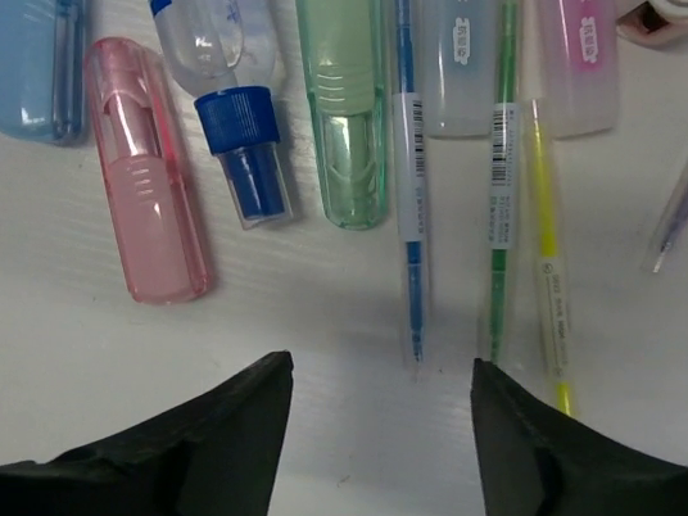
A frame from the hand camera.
distance, fingertips to the green marker @ (x=342, y=35) = 10.4 cm
forward gap from fingertips along the gripper's pointing direction to the blue pen @ (x=407, y=109) = 7.8 cm
left/right shift for the pink corrector @ (x=143, y=154) = left by 7.7 cm
lateral correction for the thin green pen @ (x=507, y=114) = right by 4.3 cm
